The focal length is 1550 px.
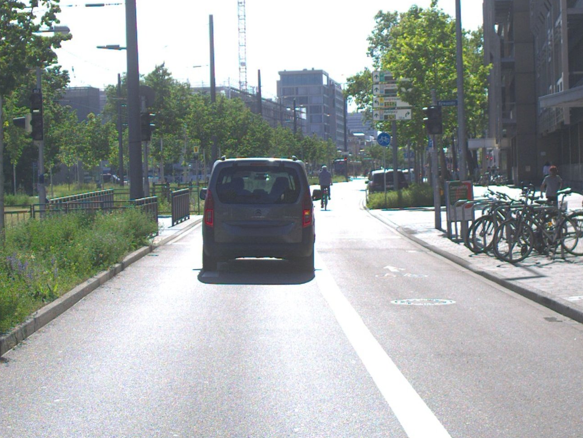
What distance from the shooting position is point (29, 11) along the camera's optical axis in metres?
23.6

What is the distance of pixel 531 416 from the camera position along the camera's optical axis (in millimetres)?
10128

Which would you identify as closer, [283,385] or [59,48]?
[283,385]

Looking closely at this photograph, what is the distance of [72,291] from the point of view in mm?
17961

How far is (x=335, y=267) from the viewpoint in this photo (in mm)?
25085

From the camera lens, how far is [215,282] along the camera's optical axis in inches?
859

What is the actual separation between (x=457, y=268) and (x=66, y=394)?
48.5 ft

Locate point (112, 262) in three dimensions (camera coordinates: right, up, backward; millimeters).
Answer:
(-2682, -650, -23228)

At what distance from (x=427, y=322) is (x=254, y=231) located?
7463 mm

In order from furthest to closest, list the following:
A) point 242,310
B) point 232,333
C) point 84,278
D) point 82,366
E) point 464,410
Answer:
point 84,278
point 242,310
point 232,333
point 82,366
point 464,410

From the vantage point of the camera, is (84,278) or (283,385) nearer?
(283,385)

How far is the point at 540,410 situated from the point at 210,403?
2.21 m

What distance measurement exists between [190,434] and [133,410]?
3.23 feet

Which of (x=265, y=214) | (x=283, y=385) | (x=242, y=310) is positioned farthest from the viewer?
(x=265, y=214)

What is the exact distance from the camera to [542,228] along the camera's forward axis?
25.0 meters

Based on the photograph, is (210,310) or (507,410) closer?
(507,410)

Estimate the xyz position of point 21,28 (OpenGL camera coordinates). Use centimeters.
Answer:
(-407, 286, -2331)

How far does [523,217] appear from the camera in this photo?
2524 cm

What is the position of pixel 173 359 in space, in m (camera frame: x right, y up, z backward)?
(-0.98, -1.16, -12.83)

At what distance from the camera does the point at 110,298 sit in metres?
18.9

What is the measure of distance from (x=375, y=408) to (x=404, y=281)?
38.1 ft

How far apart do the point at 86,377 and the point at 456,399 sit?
2.79m

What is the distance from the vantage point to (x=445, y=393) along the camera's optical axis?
11153 millimetres
